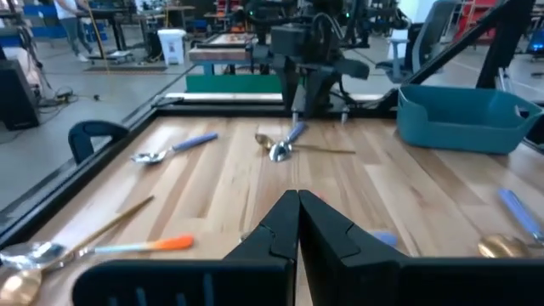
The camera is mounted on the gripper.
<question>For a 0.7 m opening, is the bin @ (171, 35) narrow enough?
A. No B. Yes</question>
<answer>B</answer>
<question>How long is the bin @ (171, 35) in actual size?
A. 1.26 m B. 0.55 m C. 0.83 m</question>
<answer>B</answer>
